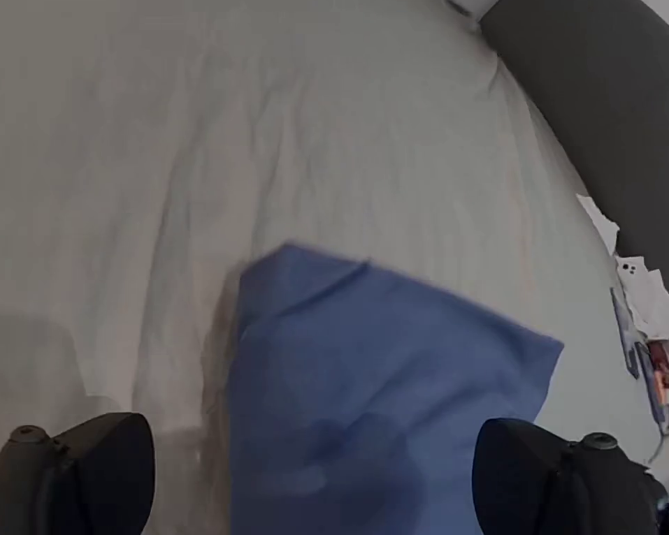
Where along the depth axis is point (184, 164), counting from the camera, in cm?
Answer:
17.3
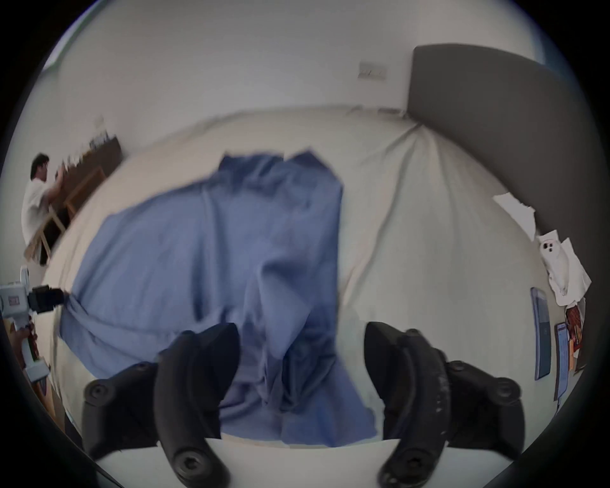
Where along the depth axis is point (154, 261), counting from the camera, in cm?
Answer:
21.7
